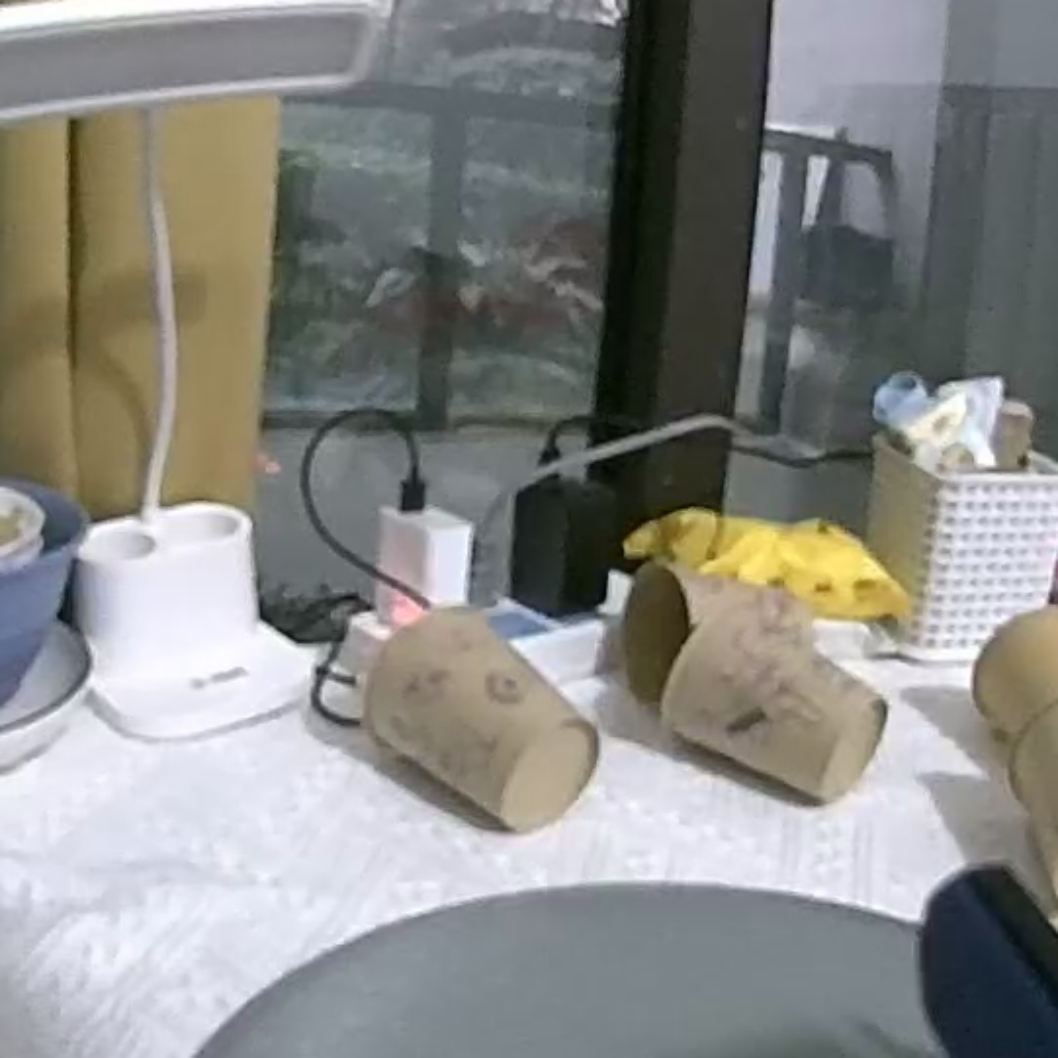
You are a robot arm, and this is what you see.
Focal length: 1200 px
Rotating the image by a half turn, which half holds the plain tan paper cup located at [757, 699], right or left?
left
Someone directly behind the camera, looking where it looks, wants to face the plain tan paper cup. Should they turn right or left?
right
